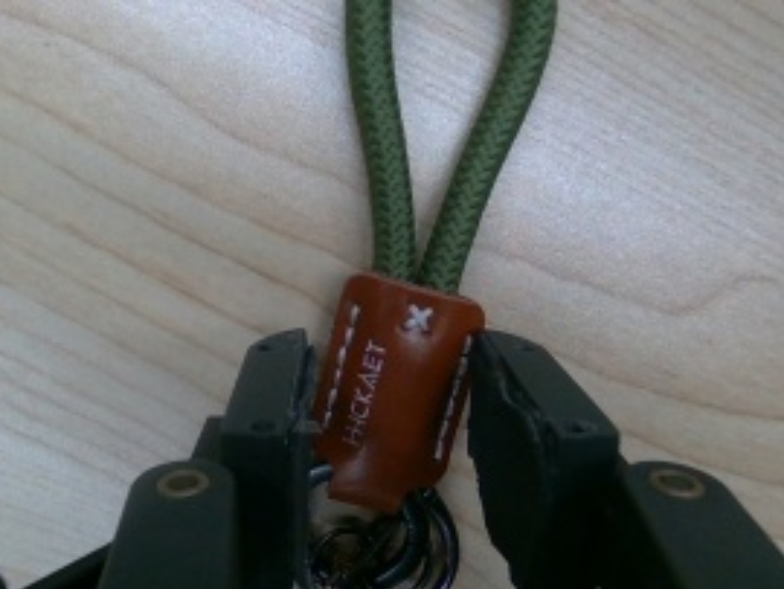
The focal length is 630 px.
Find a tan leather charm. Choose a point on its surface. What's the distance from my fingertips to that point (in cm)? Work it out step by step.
Where the fingertips would meet: at (391, 384), depth ~ 11.2 cm
Tan leather charm: at (390, 387), depth ~ 8.7 cm
Ahead = object depth - fingertip depth = 8.7 - 11.2 = -2.5 cm
Right of the fingertips ~ -0.2 cm
Down from the fingertips ~ -0.1 cm
Distance = sqrt(ahead**2 + right**2 + down**2) = sqrt((-2.5)**2 + (-0.2)**2 + (-0.1)**2) = 2.5 cm
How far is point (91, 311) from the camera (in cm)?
11.3
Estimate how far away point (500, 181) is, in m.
0.110
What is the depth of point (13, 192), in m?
0.109
